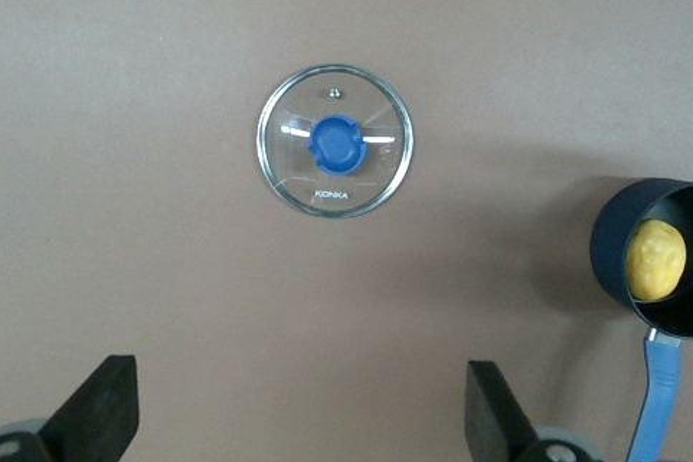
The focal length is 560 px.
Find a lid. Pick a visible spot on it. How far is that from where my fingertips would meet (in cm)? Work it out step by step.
Where the fingertips would meet: at (302, 392), depth ≈ 16.4 cm
Lid: at (337, 140), depth ≈ 56.9 cm
Forward = object depth - fingertip depth = 56.9 - 16.4 = 40.5 cm
Right of the fingertips ≈ 1.1 cm
Down from the fingertips ≈ -10.4 cm
Total distance = √(forward² + right² + down²) = √(40.5² + 1.1² + (-10.4)²) = 41.8 cm
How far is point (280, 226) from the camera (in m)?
0.635
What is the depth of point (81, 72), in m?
0.605
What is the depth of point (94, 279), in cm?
63.1
